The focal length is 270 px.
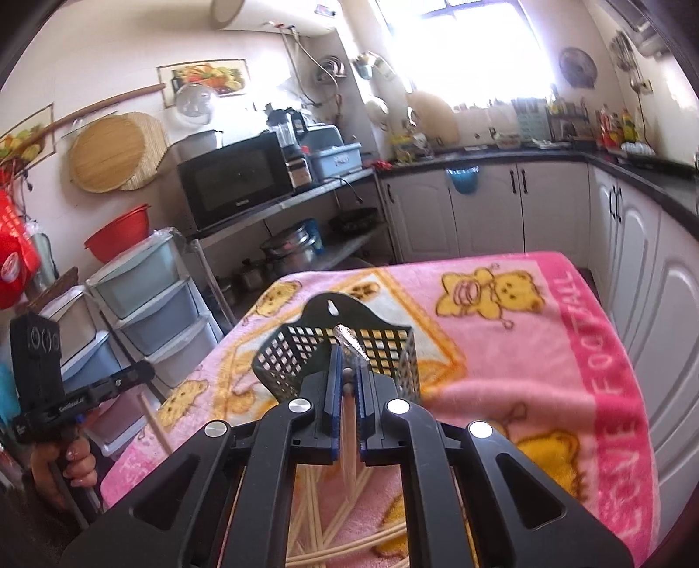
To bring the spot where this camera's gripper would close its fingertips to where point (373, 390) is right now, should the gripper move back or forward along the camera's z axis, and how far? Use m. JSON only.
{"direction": "back", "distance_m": 0.039}

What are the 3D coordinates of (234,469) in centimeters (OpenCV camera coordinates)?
(-3.3, 5.4, 6.1)

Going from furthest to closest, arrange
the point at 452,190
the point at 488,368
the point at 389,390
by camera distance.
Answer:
1. the point at 452,190
2. the point at 488,368
3. the point at 389,390

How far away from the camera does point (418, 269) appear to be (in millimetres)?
631

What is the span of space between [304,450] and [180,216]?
1.059 metres

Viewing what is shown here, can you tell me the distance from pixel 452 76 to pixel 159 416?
2390 millimetres

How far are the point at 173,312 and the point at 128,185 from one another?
0.624m

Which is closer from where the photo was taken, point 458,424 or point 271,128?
point 458,424

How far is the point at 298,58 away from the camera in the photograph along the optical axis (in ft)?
4.258

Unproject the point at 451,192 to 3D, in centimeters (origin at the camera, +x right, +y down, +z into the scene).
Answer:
(58.7, -53.4, 135.9)

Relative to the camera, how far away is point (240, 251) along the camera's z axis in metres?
1.308

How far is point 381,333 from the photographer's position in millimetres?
280

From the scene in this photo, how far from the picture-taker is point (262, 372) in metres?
0.291

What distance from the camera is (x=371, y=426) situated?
0.244ft

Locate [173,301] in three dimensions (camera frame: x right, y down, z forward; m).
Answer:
(-0.582, 0.049, 0.766)

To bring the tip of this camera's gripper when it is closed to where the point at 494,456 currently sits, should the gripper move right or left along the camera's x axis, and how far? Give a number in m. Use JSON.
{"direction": "right", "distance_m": 0.040}

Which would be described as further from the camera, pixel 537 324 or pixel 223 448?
pixel 537 324

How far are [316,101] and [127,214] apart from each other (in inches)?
61.48

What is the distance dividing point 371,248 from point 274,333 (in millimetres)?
1547

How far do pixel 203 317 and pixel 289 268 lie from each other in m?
0.434

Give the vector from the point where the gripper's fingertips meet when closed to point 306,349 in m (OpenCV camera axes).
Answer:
(-0.055, 0.046, 0.217)

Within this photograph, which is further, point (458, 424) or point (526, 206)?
point (526, 206)

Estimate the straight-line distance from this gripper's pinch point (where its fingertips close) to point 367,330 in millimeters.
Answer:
159

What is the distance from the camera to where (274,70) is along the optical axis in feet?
4.267

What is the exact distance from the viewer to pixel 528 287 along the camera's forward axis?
429mm

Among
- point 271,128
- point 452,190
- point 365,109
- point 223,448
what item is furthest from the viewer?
point 365,109

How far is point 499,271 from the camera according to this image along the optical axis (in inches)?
20.17
